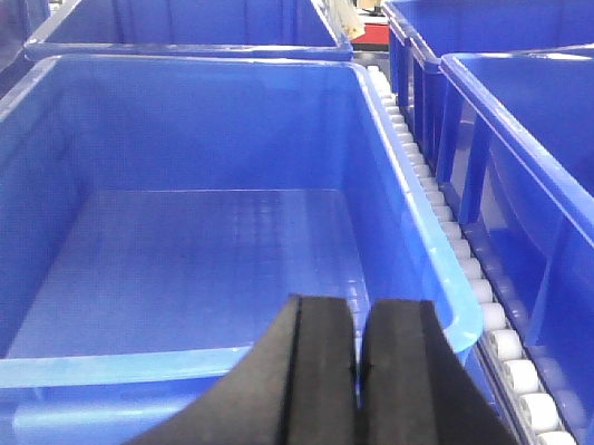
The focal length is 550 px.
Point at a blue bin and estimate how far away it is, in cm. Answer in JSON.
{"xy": [127, 12], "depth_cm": 97.3}
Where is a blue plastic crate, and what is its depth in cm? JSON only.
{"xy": [577, 157], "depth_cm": 71.8}
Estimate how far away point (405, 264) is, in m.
0.363
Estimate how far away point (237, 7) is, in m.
0.995
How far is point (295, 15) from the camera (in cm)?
97.1
